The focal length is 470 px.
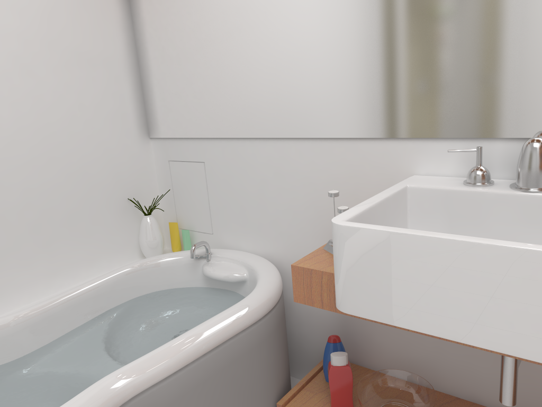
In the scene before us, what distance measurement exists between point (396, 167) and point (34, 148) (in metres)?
1.35

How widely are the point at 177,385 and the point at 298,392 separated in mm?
565

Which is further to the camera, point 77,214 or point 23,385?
point 77,214

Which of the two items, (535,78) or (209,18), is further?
(209,18)

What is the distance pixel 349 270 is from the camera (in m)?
1.06

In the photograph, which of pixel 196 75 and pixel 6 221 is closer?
pixel 6 221

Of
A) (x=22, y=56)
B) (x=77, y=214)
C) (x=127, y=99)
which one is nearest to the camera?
(x=22, y=56)

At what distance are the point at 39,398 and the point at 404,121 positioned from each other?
135 centimetres

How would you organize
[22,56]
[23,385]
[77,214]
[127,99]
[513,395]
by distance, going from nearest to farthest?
[513,395]
[23,385]
[22,56]
[77,214]
[127,99]

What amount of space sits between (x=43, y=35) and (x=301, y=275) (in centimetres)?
135

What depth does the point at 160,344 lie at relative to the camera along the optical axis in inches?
61.5

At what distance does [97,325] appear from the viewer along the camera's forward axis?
173cm

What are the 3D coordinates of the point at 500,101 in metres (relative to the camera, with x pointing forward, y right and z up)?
(1.28, 0.63, 0.28)

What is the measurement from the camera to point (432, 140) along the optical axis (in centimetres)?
143

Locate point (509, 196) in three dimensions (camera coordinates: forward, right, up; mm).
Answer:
(1204, 612, 18)

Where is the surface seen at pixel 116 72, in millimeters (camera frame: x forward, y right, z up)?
(2054, -678, 573)

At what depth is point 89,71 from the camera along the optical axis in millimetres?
1954

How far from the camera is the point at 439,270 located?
93 cm

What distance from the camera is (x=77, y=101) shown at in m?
1.92

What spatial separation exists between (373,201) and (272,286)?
571 millimetres

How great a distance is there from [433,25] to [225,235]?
1192 millimetres

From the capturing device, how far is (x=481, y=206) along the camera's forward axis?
1251 mm

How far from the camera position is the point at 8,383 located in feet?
4.65
